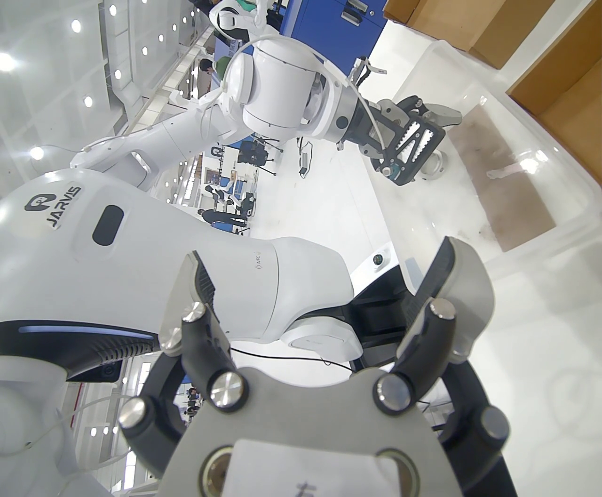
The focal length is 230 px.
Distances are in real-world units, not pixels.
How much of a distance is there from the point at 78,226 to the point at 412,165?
0.398 metres

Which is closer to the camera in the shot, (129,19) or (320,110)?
(320,110)

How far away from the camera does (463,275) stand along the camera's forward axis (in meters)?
0.081

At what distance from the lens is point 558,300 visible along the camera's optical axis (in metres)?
0.227

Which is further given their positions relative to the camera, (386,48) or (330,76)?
(386,48)

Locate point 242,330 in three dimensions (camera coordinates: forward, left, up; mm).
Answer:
(413, 122, -169)

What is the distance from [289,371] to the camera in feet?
6.756

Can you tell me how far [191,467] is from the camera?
4.7cm

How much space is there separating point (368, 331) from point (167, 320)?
887 mm

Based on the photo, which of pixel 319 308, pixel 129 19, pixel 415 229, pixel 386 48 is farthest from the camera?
pixel 129 19

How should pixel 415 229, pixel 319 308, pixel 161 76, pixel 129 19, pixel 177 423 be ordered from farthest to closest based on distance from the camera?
1. pixel 161 76
2. pixel 129 19
3. pixel 319 308
4. pixel 415 229
5. pixel 177 423

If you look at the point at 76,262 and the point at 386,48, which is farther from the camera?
the point at 386,48

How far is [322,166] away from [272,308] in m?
2.080

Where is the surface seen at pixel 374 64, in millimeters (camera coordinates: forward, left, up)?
(577, -169, 458)

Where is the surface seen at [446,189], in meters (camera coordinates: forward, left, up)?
(0.362, -0.220, 0.079)

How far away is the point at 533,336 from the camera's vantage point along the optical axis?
24.3 cm

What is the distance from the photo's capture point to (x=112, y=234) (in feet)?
0.938

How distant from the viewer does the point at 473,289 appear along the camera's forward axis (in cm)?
7.8

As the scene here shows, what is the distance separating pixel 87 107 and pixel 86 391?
4.379 metres

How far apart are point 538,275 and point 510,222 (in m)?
0.069

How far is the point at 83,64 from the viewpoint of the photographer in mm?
2993

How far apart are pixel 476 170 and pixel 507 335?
223 millimetres

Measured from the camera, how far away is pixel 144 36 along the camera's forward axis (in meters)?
4.036
